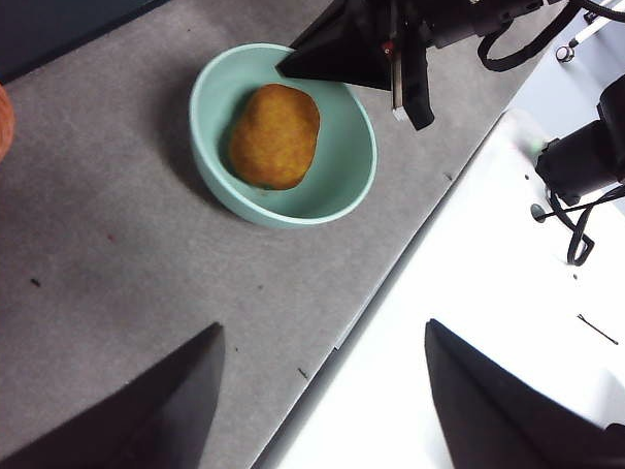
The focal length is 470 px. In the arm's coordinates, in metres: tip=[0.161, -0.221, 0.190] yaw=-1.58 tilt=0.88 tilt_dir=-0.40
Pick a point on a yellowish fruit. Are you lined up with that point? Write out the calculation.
Yellowish fruit: at (274, 136)
Where the gripper would land if lowered vertically: (200, 392)
Error right in the image ≈ 0.019 m
Error up in the image ≈ 0.142 m
Image right, in the arm's axes = (cos(yaw), sin(yaw)) = (cos(-1.58), sin(-1.58)) = (-0.009, -1.000)
Image up, in the arm's axes = (-sin(yaw), cos(yaw)) = (1.000, -0.009)
Move = error right × image right + error up × image up = 0.019 × (-0.009, -1.000) + 0.142 × (1.000, -0.009) = (0.142, -0.020) m
New position = tip + move = (0.161, -0.221) + (0.142, -0.020) = (0.303, -0.241) m
Distance to move = √(0.142² + (-0.020)²) = 0.143 m
Lined up (within 0.02 m)? 0.143 ≥ 0.02, so no
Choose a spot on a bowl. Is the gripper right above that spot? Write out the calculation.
Bowl: at (210, 75)
Where the gripper would land if lowered vertically: (200, 392)
Error right in the image ≈ -0.025 m, after correcting for the viewing angle (in raw pixels, the point is right of the landing spot)
Error up in the image ≈ 0.167 m
Image right, in the arm's axes = (cos(yaw), sin(yaw)) = (cos(-1.58), sin(-1.58)) = (-0.009, -1.000)
Image up, in the arm's axes = (-sin(yaw), cos(yaw)) = (1.000, -0.009)
Move = error right × image right + error up × image up = -0.025 × (-0.009, -1.000) + 0.167 × (1.000, -0.009) = (0.167, 0.023) m
New position = tip + move = (0.161, -0.221) + (0.167, 0.023) = (0.328, -0.198) m
Distance to move = √(0.167² + 0.023²) = 0.169 m
Lined up (within 0.02 m)? 0.169 ≥ 0.02, so no
